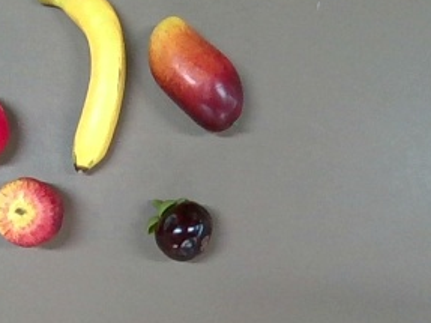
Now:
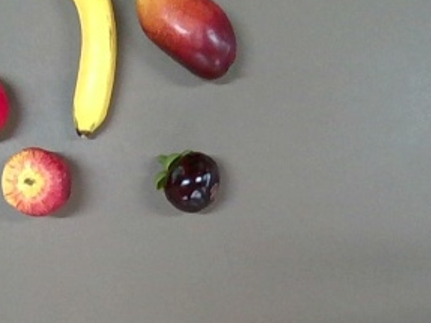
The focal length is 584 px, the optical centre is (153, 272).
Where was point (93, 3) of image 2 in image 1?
[106, 43]
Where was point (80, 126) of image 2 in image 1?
[78, 162]
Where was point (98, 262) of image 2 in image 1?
[80, 298]
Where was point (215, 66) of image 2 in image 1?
[220, 120]
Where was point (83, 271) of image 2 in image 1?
[64, 305]
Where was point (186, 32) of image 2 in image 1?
[195, 83]
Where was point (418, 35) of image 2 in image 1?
[422, 112]
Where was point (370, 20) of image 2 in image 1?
[377, 92]
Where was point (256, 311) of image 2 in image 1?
out of view
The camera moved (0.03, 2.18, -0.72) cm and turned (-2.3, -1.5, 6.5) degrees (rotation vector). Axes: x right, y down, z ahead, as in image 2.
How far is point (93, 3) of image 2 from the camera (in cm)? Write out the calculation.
Same point in image 1: (106, 43)
Lens distortion: small
With the camera's turn undone = (106, 43) rotated by (2.3, 1.5, -6.5) degrees = (93, 22)
Disparity in y = 22 - 3 = 19 px
Pixels from centre = 22 - 272 = -250 px
Depth = (focal length * move down - pixels from centre * move ahead) / disparity = (584 * 2.18 - (-250) * (-0.72)) / 19 = (1273.12 - 180) / 19 = 1093.12 / 19 = 57.5 cm
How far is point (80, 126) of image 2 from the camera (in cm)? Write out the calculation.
Same point in image 1: (78, 162)
Lens distortion: small
With the camera's turn undone = (78, 162) rotated by (2.3, 1.5, -6.5) degrees = (80, 146)
Disparity in y = 146 - 126 = 20 px
Pixels from centre = 146 - 272 = -126 px
Depth = (focal length * move down - pixels from centre * move ahead) / disparity = (584 * 2.18 - (-126) * (-0.72)) / 20 = (1273.12 - 90.72) / 20 = 1182.4 / 20 = 59.1 cm
